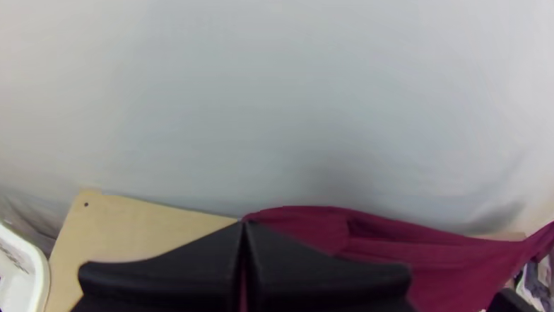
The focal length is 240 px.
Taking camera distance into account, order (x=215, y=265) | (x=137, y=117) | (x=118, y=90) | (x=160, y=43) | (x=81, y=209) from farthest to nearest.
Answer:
(x=81, y=209) → (x=137, y=117) → (x=118, y=90) → (x=160, y=43) → (x=215, y=265)

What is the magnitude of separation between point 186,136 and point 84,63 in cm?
13.0

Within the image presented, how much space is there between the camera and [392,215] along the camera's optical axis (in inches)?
14.51

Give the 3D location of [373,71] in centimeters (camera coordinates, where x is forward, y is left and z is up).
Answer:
(19.7, -8.8, 7.5)

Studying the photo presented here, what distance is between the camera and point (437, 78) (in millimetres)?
200

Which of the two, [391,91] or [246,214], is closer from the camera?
[391,91]

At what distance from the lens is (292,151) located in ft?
0.849

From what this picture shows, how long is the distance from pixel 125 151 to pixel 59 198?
0.218m

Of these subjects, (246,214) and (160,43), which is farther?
(246,214)

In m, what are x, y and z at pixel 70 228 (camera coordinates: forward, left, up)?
(0.229, 0.274, -0.098)

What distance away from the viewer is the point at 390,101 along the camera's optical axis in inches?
8.68

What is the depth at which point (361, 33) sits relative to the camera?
17.2 cm

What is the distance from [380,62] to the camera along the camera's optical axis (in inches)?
7.51

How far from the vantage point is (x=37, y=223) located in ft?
1.124

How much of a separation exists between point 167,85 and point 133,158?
0.363 feet

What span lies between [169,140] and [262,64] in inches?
4.90

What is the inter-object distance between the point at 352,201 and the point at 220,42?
0.269 m

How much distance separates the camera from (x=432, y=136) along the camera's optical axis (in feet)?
0.840

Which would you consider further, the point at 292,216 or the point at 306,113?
the point at 292,216

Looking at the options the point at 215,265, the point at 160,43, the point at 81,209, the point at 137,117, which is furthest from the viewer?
the point at 81,209

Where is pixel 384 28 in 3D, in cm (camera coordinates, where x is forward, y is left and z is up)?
(16.8, -9.2, 10.4)

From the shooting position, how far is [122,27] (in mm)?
146

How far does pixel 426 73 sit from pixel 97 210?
1.397 feet
